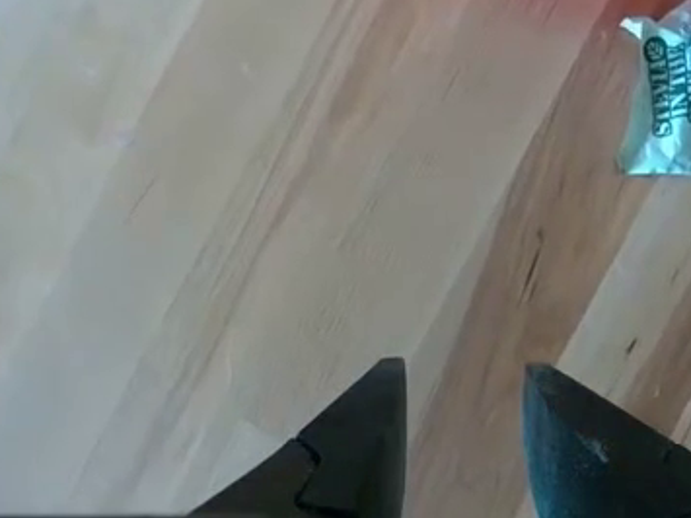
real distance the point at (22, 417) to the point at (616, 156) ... 239 millimeters
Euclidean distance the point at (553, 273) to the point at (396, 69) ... 93 millimeters
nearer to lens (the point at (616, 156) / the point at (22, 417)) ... the point at (616, 156)
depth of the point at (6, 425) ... 250 millimeters
